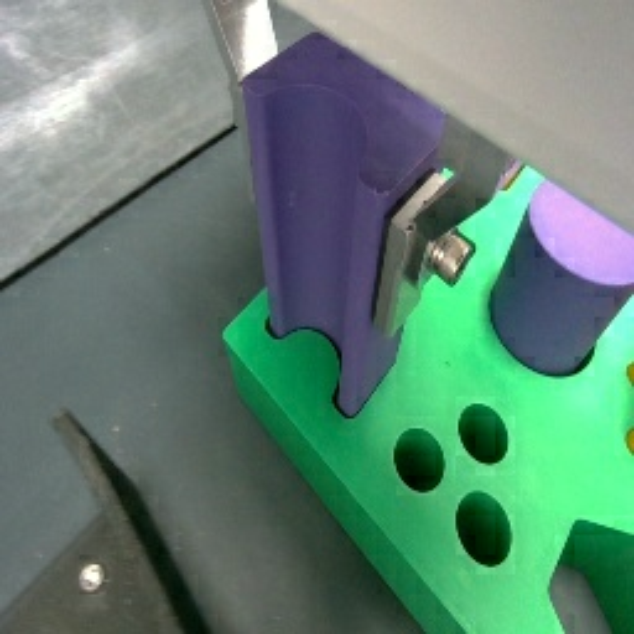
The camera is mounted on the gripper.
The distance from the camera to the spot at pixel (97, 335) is 26 centimetres.
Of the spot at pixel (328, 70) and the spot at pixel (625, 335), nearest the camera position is the spot at pixel (328, 70).
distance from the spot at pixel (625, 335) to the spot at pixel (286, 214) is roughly 18 centimetres
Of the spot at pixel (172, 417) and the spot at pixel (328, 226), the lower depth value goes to the spot at pixel (328, 226).
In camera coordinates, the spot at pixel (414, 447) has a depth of 19 centimetres.
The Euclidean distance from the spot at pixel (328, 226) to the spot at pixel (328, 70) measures 5 centimetres.
